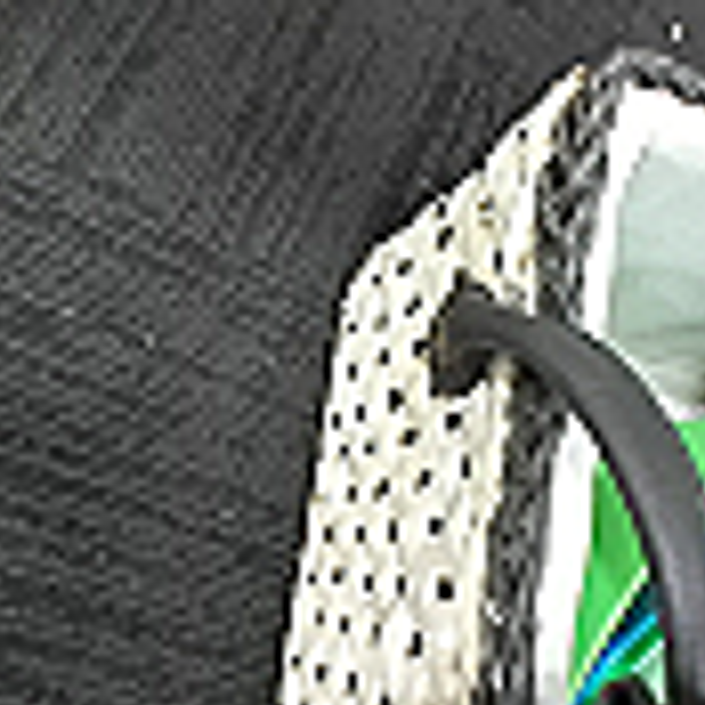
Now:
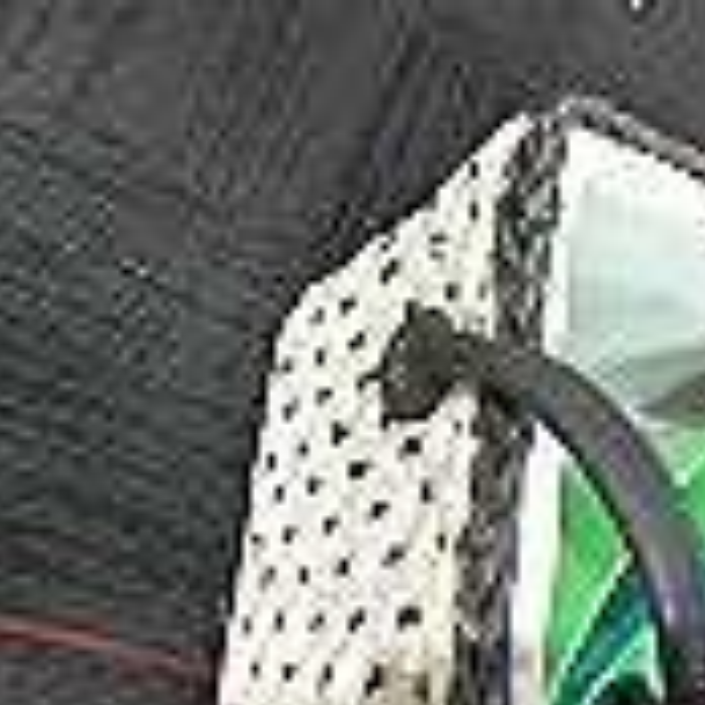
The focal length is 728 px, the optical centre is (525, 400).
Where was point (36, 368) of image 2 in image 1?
[30, 454]
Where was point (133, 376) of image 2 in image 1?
[141, 459]
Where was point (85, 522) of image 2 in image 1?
[81, 629]
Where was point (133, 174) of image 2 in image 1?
[142, 231]
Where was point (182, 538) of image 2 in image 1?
[193, 643]
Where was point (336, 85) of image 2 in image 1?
[363, 129]
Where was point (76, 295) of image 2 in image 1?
[76, 368]
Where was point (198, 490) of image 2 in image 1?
[212, 585]
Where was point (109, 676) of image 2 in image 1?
out of view
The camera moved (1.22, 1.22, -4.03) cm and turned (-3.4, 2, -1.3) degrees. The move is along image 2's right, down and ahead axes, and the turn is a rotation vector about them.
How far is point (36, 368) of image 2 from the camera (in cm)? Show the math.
Same point in image 1: (30, 454)
Lens distortion: small
Corrected for the turn = (30, 454) rotated by (3.4, -2, 1.3) degrees = (-8, 400)
Disparity in x = -8 - 36 = -44 px
Pixels from centre = -8 - 525 = -533 px
Depth = (focal length * move right - pixels from centre * move ahead) / disparity = (728 * 1.22 - (-533) * (-4.03)) / (-44) = (888.16 - 2147.99) / (-44) = -1259.83 / (-44) = 28.6 cm
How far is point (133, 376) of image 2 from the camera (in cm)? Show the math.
Same point in image 1: (141, 459)
Lens distortion: small
Corrected for the turn = (141, 459) rotated by (3.4, -2, 1.3) degrees = (108, 407)
Disparity in y = 407 - 376 = 31 px
Pixels from centre = 407 - 400 = 7 px
Depth = (focal length * move down - pixels from centre * move ahead) / disparity = (728 * 1.22 - 7 * (-4.03)) / 31 = (888.16 - (-28.21)) / 31 = 916.37 / 31 = 29.6 cm
